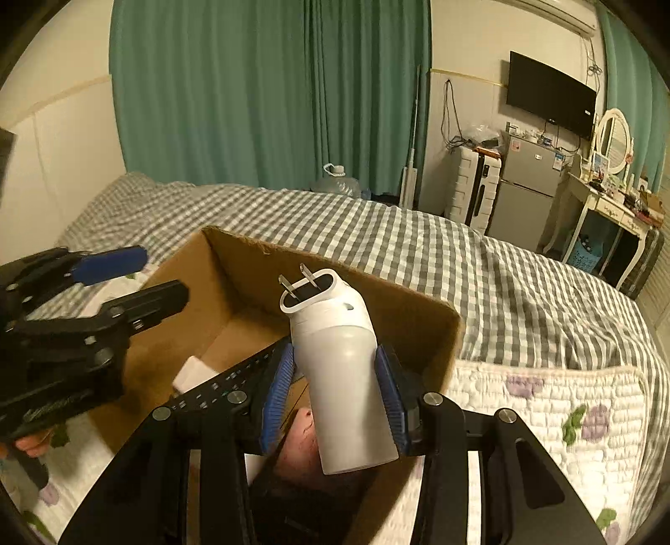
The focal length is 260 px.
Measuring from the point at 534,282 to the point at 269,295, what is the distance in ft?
1.130

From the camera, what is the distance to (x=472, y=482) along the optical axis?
13.5 cm

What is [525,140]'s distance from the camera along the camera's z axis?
0.978m

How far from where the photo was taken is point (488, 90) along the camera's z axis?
3.675 feet

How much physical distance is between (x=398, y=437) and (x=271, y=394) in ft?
0.145

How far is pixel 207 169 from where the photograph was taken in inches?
42.07

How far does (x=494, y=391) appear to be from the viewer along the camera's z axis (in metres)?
0.184

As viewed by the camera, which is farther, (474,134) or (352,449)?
(474,134)

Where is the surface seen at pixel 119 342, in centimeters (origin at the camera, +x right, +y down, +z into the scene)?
(-8.3, 2.3, 7.2)

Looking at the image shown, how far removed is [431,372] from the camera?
0.477ft

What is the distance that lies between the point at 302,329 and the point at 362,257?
19.2cm

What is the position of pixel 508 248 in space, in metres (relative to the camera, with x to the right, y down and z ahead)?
(0.274, -0.052, 0.339)

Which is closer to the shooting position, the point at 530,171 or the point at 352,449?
the point at 352,449

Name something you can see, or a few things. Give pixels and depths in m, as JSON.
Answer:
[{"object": "cardboard box", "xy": [234, 268], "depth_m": 0.221}, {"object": "checked bed", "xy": [502, 285], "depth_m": 0.265}]

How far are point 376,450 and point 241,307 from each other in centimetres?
21.6

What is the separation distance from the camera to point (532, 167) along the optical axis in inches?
41.15

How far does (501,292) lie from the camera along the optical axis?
0.261 m

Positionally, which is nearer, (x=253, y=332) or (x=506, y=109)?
(x=253, y=332)
